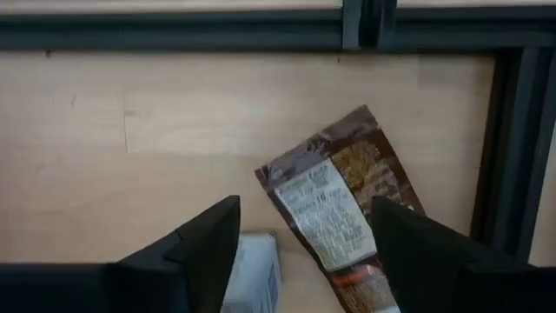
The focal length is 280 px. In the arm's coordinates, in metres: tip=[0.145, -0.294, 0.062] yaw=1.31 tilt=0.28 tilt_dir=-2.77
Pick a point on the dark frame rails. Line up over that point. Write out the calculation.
Dark frame rails: pixel (261, 27)
Spot straight below the gripper: (314, 173)
Gap right in the picture ~ -0.029 m
Gap up in the picture ~ 0.083 m
Picture right, in the arm's axes = (cos(yaw), sin(yaw)) = (cos(1.31), sin(1.31)) = (0.258, 0.966)
Picture up, in the arm's axes = (-sin(yaw), cos(yaw)) = (-0.966, 0.258)
Move = gap right * picture right + gap up * picture up = -0.029 * (0.258, 0.966) + 0.083 * (-0.966, 0.258) = (-0.088, -0.007) m
New position = tip + move = (0.145, -0.294) + (-0.088, -0.007) = (0.057, -0.301) m
Distance to move = sqrt((-0.088)**2 + (-0.007)**2) = 0.088 m
Lined up already (within 0.02 m)? 0.088 >= 0.02, so no
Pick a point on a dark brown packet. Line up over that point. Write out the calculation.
Dark brown packet: pixel (340, 207)
Spot straight below the gripper: (314, 173)
Gap right in the picture ~ 0.017 m
Gap up in the picture ~ -0.021 m
Picture right, in the arm's axes = (cos(yaw), sin(yaw)) = (cos(1.31), sin(1.31)) = (0.258, 0.966)
Picture up, in the arm's axes = (-sin(yaw), cos(yaw)) = (-0.966, 0.258)
Move = gap right * picture right + gap up * picture up = 0.017 * (0.258, 0.966) + (-0.021) * (-0.966, 0.258) = (0.025, 0.011) m
New position = tip + move = (0.145, -0.294) + (0.025, 0.011) = (0.170, -0.283) m
Distance to move = sqrt(0.025**2 + 0.011**2) = 0.027 m
Lined up already (within 0.02 m)? 0.027 >= 0.02, so no
